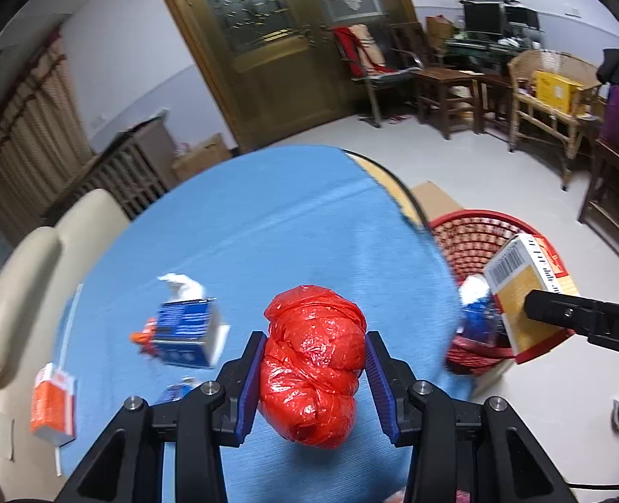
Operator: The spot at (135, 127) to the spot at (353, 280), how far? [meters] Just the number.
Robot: 2.236
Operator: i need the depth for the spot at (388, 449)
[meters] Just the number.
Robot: 0.147
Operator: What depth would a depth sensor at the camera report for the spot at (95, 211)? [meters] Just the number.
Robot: 0.716
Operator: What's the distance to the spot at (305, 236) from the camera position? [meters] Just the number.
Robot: 0.344
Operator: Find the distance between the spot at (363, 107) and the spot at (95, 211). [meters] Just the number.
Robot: 2.568
